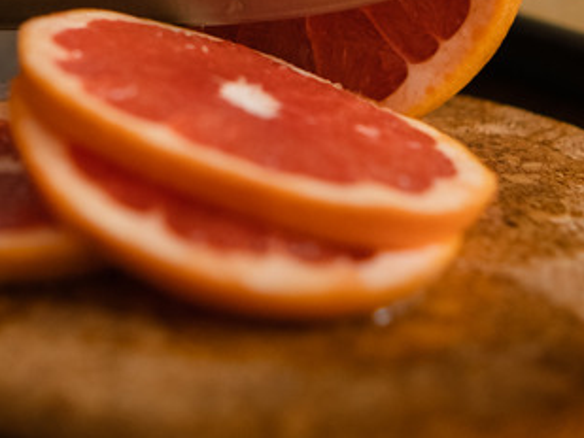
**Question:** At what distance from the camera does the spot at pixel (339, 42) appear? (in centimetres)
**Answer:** It's roughly 39.9 centimetres from the lens.

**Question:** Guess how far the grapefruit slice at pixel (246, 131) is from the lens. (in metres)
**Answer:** It's roughly 0.318 metres from the lens.

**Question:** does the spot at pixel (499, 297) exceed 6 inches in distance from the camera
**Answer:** yep

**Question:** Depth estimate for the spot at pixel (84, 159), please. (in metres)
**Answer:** Estimated at 0.311 metres.

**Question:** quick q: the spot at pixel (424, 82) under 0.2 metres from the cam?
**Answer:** nope

